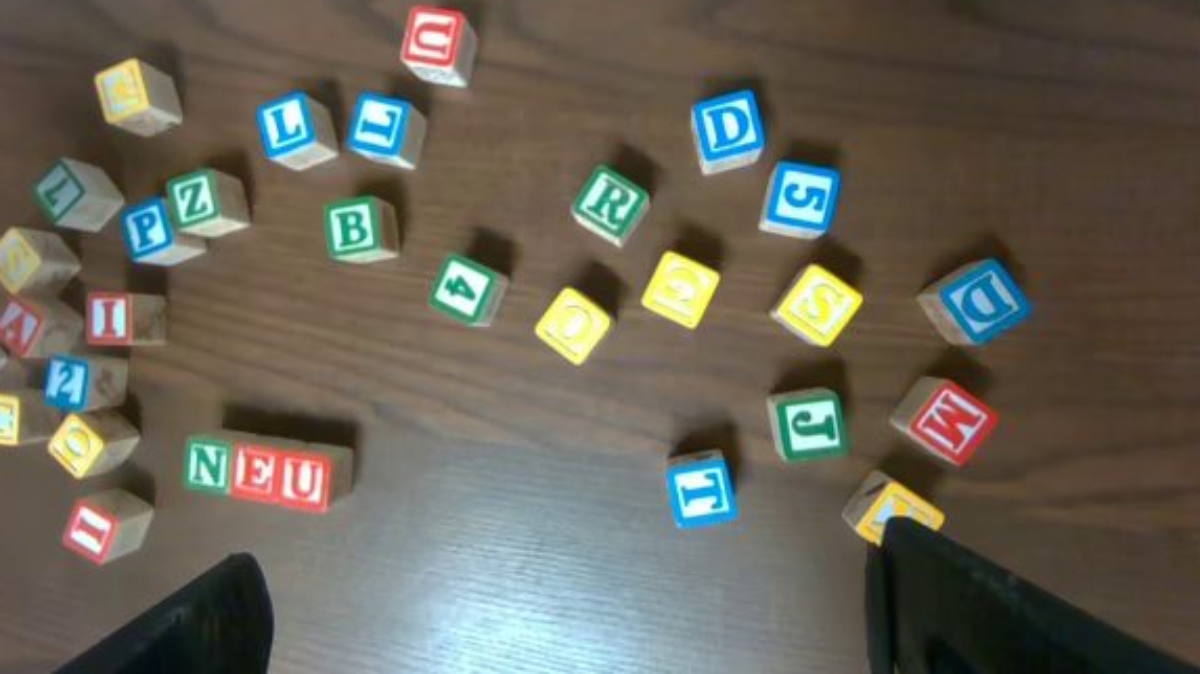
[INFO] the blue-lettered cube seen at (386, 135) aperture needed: 3.9cm
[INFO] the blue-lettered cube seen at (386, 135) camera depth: 36.5cm
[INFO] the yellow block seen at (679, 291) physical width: 2.9cm
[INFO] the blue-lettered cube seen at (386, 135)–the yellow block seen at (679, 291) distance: 17.7cm
